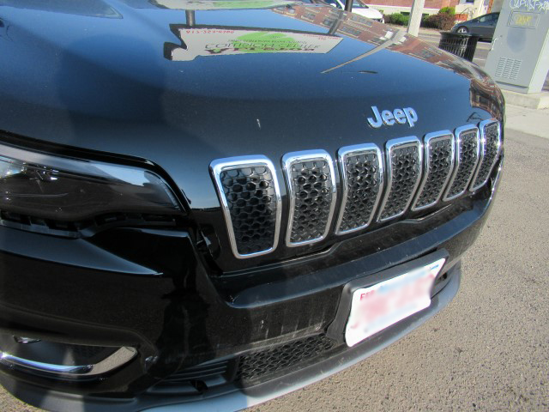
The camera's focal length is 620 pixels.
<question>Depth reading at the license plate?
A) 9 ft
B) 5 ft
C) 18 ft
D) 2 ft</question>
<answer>B</answer>
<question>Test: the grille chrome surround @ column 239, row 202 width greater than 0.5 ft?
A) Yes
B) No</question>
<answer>B</answer>
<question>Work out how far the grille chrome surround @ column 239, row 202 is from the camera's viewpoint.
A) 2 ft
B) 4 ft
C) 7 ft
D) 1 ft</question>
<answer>B</answer>
